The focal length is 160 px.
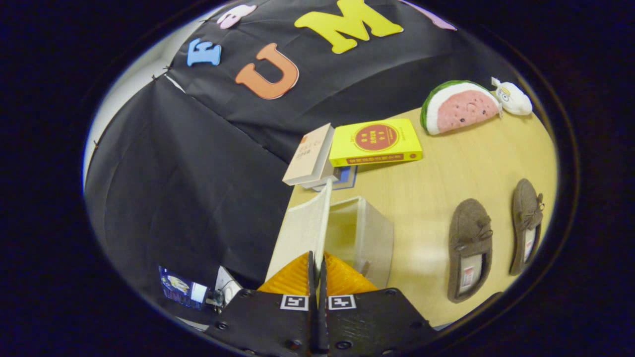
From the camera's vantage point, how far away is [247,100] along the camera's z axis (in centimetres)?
71.0

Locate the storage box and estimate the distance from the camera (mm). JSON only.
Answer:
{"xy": [364, 238], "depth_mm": 203}

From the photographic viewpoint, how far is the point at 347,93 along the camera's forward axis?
61.3cm

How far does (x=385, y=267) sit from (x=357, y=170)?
365mm

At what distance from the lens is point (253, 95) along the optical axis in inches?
26.87

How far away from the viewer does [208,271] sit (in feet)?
2.02

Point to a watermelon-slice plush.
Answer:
(459,107)

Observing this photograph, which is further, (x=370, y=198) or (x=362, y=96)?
(x=362, y=96)

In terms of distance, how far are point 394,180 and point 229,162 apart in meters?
0.88

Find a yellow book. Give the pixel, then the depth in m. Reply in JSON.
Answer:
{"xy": [375, 142], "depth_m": 0.435}

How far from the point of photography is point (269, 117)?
0.80 metres

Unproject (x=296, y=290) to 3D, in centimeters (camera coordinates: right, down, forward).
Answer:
(-1.6, 7.9, 7.7)

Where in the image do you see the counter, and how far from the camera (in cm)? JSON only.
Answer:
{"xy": [436, 193], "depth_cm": 30.7}

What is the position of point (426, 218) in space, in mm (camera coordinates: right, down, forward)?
(234, 95, 293)

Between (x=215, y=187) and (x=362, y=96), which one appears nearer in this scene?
(x=362, y=96)

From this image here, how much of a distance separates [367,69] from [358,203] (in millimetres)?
633

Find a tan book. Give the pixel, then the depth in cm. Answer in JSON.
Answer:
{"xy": [308, 156], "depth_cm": 55.8}

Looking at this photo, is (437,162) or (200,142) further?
(200,142)

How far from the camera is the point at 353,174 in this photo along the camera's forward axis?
0.52m

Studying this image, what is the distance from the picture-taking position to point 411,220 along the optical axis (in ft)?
1.04

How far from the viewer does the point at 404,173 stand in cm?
40.2

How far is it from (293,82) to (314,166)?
0.50m

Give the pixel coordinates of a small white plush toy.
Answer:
(513, 97)
